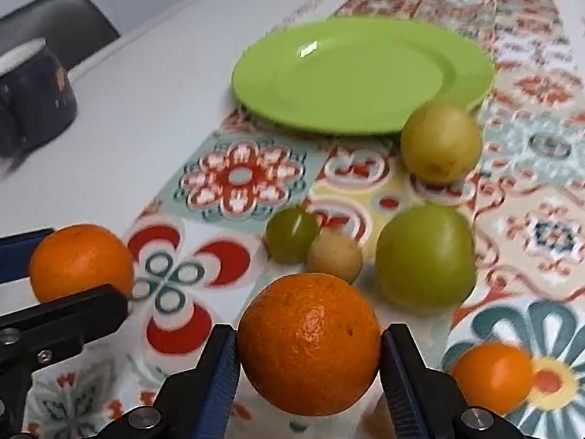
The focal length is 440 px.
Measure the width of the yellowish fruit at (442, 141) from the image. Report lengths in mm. 46 mm
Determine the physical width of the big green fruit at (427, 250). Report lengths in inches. 1.7 in
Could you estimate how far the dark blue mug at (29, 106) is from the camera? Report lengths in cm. 32.9 cm
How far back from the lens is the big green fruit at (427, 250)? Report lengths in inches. 6.8 in
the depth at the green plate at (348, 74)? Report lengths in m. 0.365 m
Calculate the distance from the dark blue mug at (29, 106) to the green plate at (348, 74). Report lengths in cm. 29.1 cm
